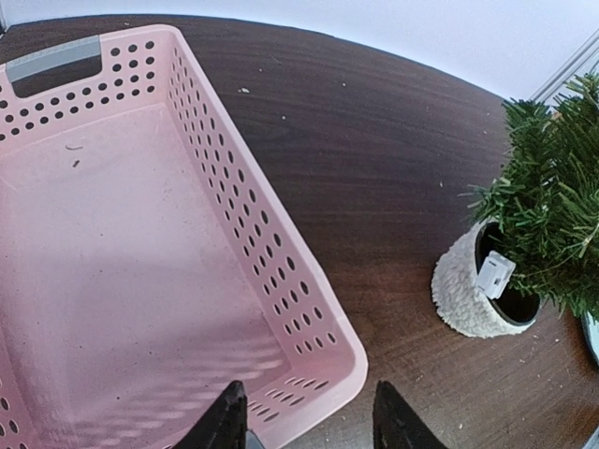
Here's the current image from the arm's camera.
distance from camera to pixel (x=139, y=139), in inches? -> about 9.6 in
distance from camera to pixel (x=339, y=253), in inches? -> about 10.4 in
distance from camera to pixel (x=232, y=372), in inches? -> about 7.6 in
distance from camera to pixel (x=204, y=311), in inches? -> about 8.1 in
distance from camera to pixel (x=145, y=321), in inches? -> about 7.4 in
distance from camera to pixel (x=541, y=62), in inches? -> about 21.3 in
